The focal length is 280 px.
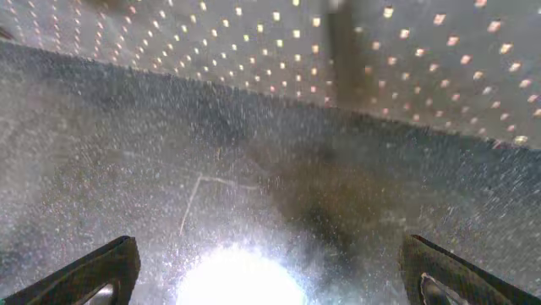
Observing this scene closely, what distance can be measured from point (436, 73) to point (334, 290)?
0.586ft

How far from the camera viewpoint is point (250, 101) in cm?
28.0

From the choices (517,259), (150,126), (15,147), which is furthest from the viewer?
(15,147)

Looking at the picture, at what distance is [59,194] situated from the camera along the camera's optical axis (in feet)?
0.949

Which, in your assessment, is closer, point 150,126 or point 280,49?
point 280,49

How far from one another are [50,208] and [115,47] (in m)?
0.181

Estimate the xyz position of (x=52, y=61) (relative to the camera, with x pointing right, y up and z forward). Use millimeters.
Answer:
(-265, 115, 337)

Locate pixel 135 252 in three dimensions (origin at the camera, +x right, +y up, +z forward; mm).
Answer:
(-47, -35, 98)

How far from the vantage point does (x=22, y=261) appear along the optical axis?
27.7cm

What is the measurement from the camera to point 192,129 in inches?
11.16

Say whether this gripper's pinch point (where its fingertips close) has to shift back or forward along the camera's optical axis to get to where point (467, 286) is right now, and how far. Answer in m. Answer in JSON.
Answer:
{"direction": "back", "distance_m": 0.034}

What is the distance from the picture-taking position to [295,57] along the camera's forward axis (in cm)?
21.0

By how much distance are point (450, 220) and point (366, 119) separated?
0.108 metres

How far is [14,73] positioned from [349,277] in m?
0.447

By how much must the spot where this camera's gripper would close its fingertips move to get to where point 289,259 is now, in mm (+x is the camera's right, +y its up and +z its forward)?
(17, -58, 136)

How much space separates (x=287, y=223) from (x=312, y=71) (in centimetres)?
13.0

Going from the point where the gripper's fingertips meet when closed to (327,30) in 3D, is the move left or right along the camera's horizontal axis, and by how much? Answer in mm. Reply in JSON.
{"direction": "right", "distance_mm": 37}

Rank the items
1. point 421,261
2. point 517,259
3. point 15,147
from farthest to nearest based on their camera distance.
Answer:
point 15,147, point 517,259, point 421,261

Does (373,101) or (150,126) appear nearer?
(373,101)

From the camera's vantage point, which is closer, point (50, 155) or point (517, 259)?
point (517, 259)

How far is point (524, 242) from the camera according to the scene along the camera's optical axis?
210 mm

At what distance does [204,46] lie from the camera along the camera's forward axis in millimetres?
233

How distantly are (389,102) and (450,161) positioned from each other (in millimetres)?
74

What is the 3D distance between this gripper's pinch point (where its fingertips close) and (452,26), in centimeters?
14.7

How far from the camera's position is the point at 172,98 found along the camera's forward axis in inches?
11.66

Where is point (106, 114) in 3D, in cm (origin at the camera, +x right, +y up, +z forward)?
(-18.0, 4.5, 30.5)

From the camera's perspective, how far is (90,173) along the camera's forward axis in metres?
0.290
